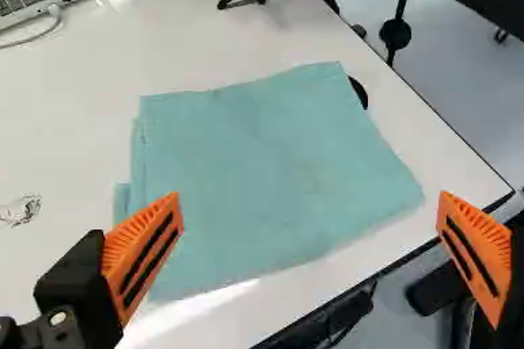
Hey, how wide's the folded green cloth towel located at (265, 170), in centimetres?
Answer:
The folded green cloth towel located at (265, 170): about 25.0 cm.
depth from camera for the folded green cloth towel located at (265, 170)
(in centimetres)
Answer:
Depth: 31.5 cm.
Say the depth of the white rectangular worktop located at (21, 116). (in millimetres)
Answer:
About 367 mm.
